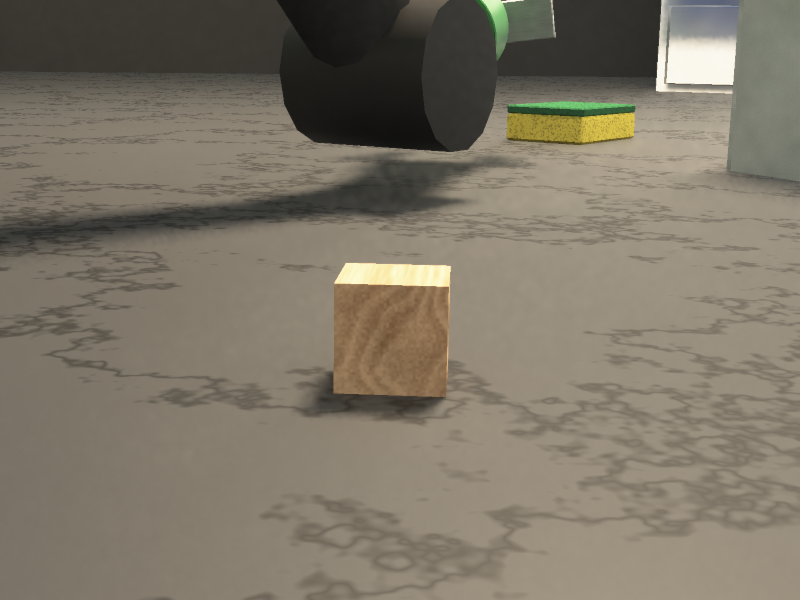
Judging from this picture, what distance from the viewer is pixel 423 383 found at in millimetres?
225

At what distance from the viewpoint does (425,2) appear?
0.483 m

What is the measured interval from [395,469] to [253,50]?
268.6 cm

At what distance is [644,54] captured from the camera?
319.9 centimetres

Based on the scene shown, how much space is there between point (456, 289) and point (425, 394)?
104 mm

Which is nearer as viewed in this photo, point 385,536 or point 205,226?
point 385,536

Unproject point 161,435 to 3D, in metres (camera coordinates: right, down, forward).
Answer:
(-0.041, 0.023, 0.200)

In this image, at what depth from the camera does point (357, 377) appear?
0.225 metres

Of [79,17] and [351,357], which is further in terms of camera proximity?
[79,17]

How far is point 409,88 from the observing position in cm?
47.4

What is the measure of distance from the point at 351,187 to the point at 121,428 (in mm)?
365

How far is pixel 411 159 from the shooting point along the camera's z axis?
27.79 inches

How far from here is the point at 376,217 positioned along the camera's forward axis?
1.515ft

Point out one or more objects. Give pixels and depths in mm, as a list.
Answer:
- block (391, 329): 223 mm

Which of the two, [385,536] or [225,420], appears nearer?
[385,536]

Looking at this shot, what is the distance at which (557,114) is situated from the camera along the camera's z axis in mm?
841

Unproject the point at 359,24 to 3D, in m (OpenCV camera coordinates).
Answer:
(-0.016, -0.112, 0.475)

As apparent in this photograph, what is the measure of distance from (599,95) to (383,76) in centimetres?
137.6
